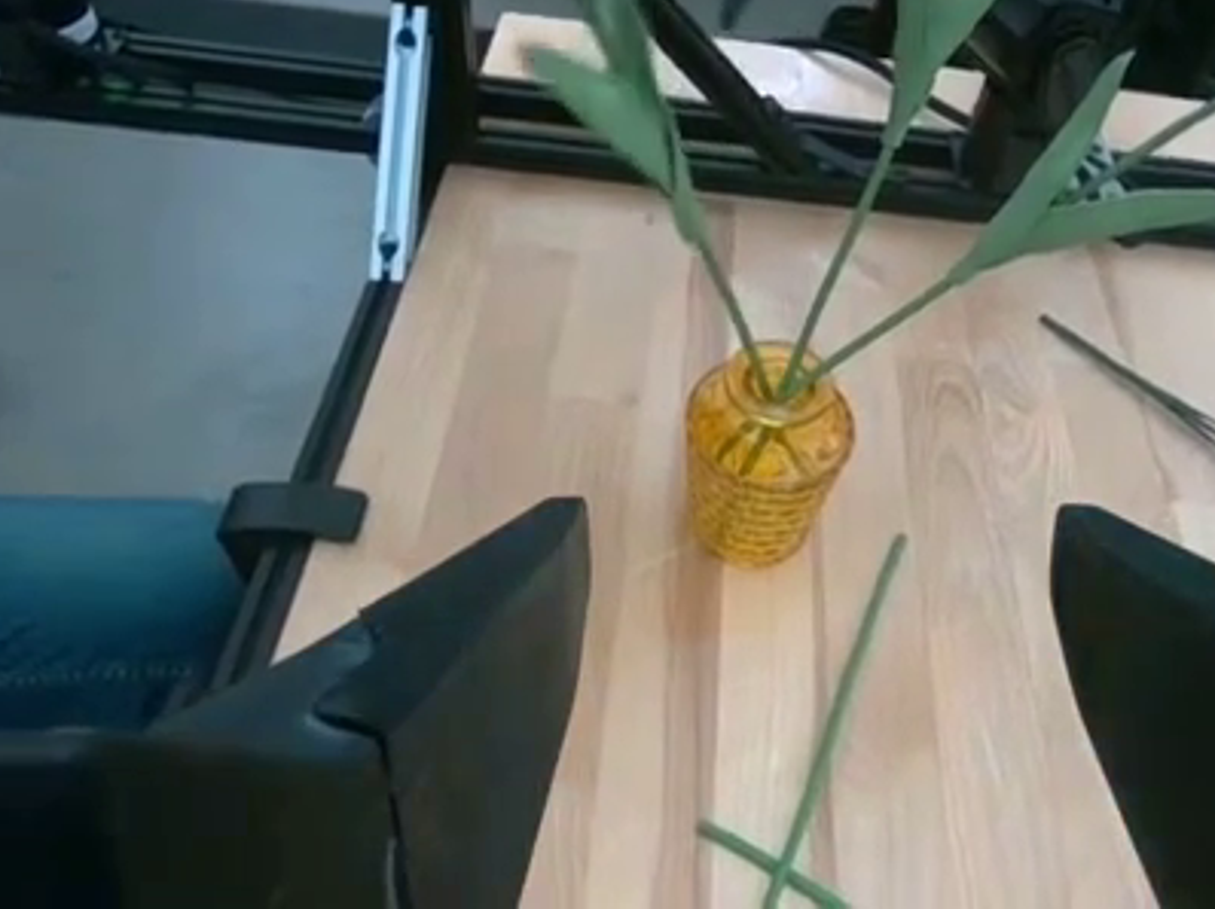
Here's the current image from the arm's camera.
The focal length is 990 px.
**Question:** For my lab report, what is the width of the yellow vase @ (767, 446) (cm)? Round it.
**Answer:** 6 cm

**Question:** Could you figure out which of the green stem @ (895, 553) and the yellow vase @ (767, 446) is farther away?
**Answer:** the green stem

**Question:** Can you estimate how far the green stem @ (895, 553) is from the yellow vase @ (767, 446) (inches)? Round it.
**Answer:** 4 in

